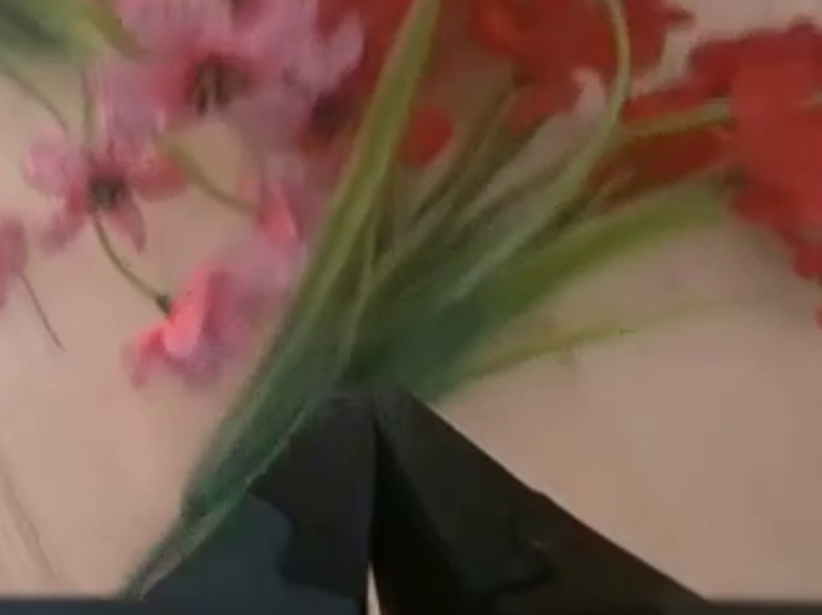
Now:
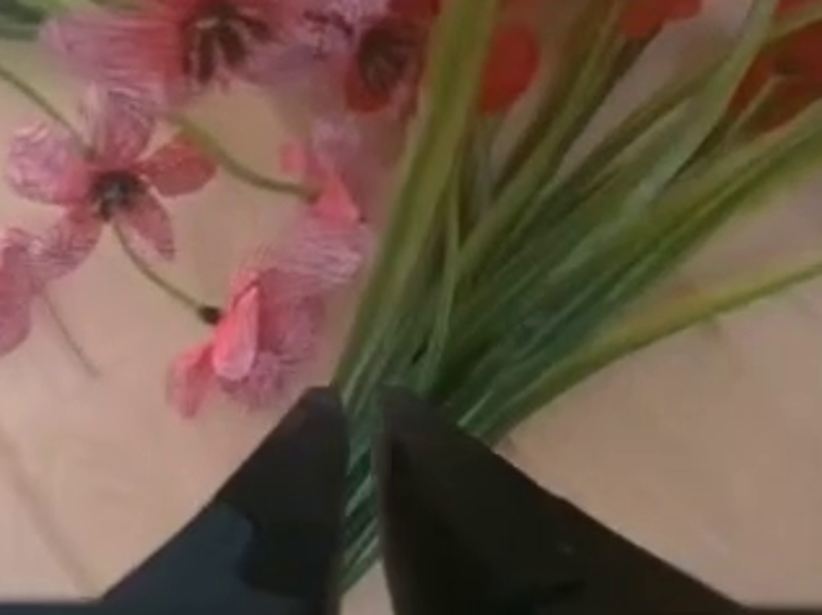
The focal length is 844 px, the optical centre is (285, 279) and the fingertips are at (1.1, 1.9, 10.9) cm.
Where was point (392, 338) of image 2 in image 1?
[310, 339]
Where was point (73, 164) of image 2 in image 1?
[78, 167]
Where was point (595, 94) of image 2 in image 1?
[491, 163]
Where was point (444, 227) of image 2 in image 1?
[362, 254]
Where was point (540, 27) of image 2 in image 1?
[451, 108]
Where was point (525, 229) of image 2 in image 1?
[427, 263]
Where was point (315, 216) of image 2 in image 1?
[262, 233]
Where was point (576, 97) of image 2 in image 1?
[475, 164]
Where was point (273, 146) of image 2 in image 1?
[237, 173]
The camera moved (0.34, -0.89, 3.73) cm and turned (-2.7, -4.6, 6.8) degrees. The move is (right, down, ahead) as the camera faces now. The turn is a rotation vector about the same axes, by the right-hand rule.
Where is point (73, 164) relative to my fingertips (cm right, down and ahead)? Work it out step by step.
Match in image 1: (78, 167)
Lens distortion: small
Without the rotation = (78, 167) rotated by (2.7, 4.6, -6.8) degrees = (133, 150)
Disparity in x = 133 - 73 = 60 px
Pixels from centre = 133 - 285 = -152 px
Depth = (focal length × move right - pixels from centre × move ahead) / disparity = (844 × 0.34 - (-152) × 3.73) / 60 = (286.96 - (-566.96)) / 60 = 853.92 / 60 = 14.2 cm
Right of the camera = (x - centre x) × depth / focal length = (73 - 285) × 14.2 / 844 = -3.6 cm
Down from the camera = (y - centre y) × depth / focal length = (164 - 279) × 14.2 / 844 = -1.9 cm
From the fingertips = (right, down, depth) - fingertips = (-3.6, -1.9, 14.2) - (1.1, 1.9, 10.9) = (-4.7, -3.8, 3.3) cm
If I closed now, would that point be between the fingertips? no
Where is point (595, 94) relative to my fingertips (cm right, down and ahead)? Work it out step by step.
Match in image 1: (491, 163)
Lens distortion: small
Without the rotation = (491, 163) rotated by (2.7, 4.6, -6.8) degrees = (548, 91)
Disparity in x = 548 - 595 = -47 px
Pixels from centre = 548 - 285 = 263 px
Depth = (focal length × move right - pixels from centre × move ahead) / disparity = (844 × 0.34 - 263 × 3.73) / (-47) = (286.96 - 980.99) / (-47) = -694.03 / (-47) = 14.8 cm
Right of the camera = (x - centre x) × depth / focal length = (595 - 285) × 14.8 / 844 = 5.4 cm
Down from the camera = (y - centre y) × depth / focal length = (94 - 279) × 14.8 / 844 = -3.2 cm
From the fingertips = (right, down, depth) - fingertips = (5.4, -3.2, 14.8) - (1.1, 1.9, 10.9) = (4.3, -5.1, 3.9) cm
If I closed now, would that point be between the fingertips? no
